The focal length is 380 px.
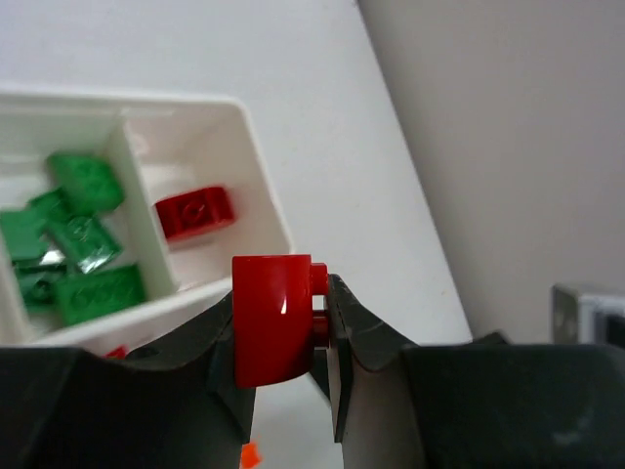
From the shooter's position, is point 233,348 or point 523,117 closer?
point 233,348

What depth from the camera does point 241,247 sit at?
332 millimetres

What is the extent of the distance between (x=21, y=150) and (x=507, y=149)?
58.8 centimetres

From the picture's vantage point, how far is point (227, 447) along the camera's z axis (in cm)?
7.9

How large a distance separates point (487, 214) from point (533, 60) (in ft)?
0.75

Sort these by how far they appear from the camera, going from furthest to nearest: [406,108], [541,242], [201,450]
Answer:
1. [406,108]
2. [541,242]
3. [201,450]

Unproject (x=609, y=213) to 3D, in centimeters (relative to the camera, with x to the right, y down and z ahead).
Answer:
(39.0, -3.5, 49.9)

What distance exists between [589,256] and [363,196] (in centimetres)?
32.3

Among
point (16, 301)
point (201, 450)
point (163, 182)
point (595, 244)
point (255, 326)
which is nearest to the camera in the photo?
point (201, 450)

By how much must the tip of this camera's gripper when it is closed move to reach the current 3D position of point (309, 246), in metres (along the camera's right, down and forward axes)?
(-0.001, -0.009, 0.288)

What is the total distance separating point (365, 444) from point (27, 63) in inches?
14.63

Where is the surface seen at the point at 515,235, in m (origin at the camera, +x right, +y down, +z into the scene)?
(0.310, -0.006, 0.586)

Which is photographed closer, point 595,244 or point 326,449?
point 326,449

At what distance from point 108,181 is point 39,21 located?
15.8 cm

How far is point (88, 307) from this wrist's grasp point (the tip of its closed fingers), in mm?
179

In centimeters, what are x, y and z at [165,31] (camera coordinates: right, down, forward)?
(-15.3, -21.3, 38.7)

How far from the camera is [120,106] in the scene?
0.25 meters

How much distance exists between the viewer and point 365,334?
8.6 cm

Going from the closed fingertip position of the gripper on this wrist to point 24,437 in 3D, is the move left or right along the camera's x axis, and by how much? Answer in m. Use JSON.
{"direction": "left", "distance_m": 0.016}

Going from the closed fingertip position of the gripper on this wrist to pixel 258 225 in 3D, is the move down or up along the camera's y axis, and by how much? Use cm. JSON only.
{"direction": "up", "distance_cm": 2.8}

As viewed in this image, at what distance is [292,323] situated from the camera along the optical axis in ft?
0.34

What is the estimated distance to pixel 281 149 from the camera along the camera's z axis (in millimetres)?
451

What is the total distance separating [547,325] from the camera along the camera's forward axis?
0.58 meters

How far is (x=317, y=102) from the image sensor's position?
1.692 ft

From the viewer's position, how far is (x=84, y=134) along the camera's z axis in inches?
10.26

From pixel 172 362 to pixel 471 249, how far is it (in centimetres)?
64.0
